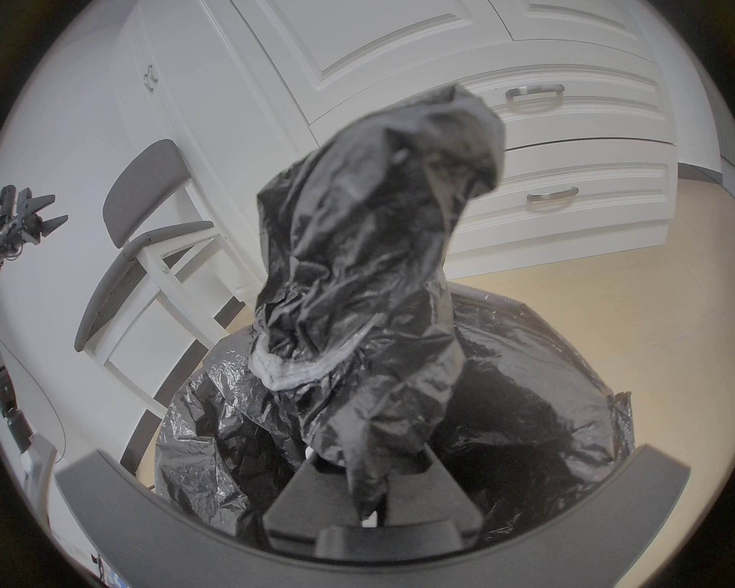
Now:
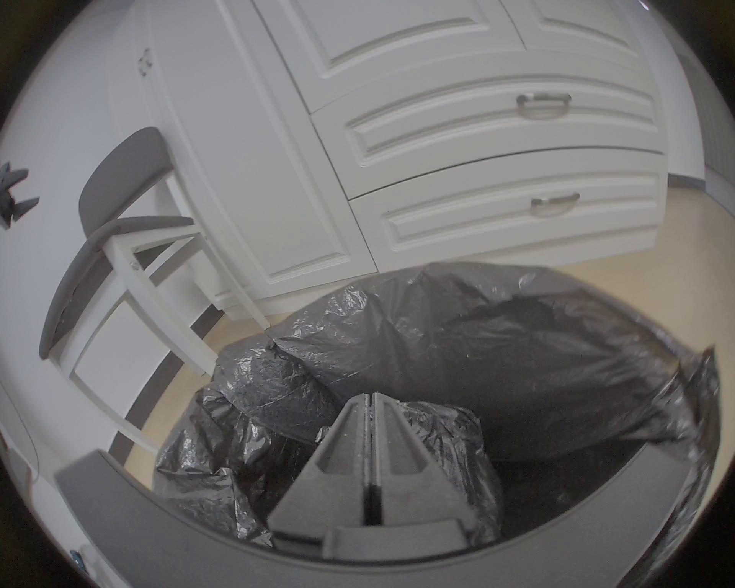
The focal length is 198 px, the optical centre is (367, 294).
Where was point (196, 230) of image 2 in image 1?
[216, 232]
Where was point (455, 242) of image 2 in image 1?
[452, 239]
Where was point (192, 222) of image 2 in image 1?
[212, 225]
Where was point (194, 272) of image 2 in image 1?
[216, 268]
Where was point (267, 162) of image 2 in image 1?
[274, 170]
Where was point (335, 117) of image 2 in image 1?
[331, 126]
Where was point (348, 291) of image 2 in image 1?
moved
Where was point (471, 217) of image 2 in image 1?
[466, 214]
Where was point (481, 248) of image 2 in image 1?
[478, 244]
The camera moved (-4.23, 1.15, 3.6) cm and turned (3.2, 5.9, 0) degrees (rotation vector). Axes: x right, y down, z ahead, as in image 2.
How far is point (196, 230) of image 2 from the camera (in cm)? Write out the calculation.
Same point in image 1: (216, 232)
Lens distortion: too large to triangulate
Estimated depth ≈ 41.8 cm
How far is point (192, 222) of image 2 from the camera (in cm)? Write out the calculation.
Same point in image 1: (212, 225)
Lens distortion: too large to triangulate
Estimated depth ≈ 40.4 cm
